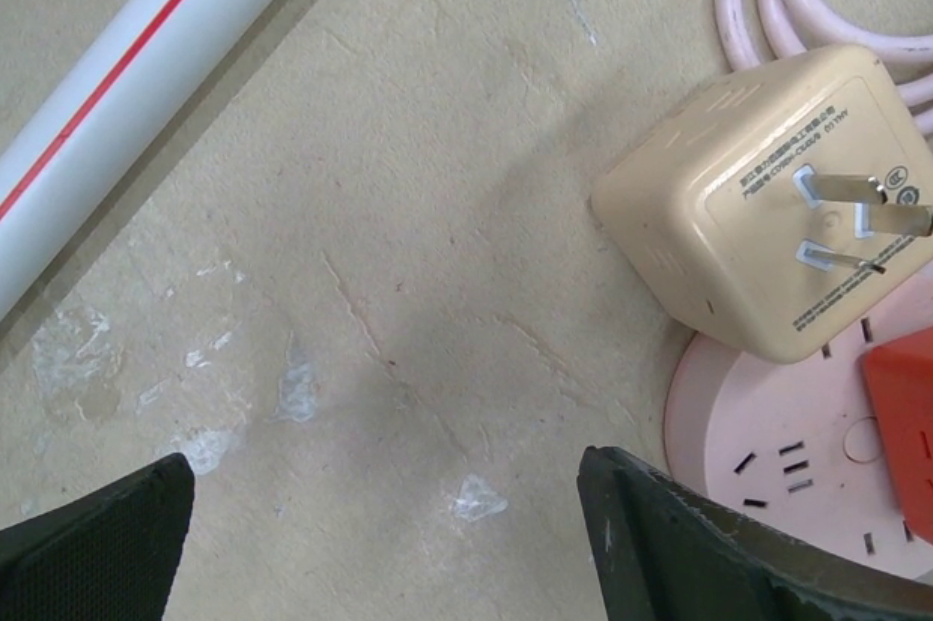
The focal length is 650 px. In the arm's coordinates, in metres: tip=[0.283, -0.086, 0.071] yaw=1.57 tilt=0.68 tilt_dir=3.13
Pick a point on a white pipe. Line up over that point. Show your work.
White pipe: at (179, 24)
Going straight down, the gripper lands at: (403, 396)
Error right in the image ≈ -0.055 m
Error up in the image ≈ 0.103 m
Image right, in the arm's axes = (cos(yaw), sin(yaw)) = (cos(1.57), sin(1.57)) = (0.001, 1.000)
Image up, in the arm's axes = (-sin(yaw), cos(yaw)) = (-1.000, 0.001)
Move = error right · image right + error up · image up = -0.055 · (0.001, 1.000) + 0.103 · (-1.000, 0.001) = (-0.103, -0.055) m
Target = tip + move = (0.283, -0.086) + (-0.103, -0.055) = (0.180, -0.141) m
Length of the move = √((-0.103)² + (-0.055)²) = 0.117 m
Lined up before the move (within 0.02 m)? 0.117 ≥ 0.02, so no
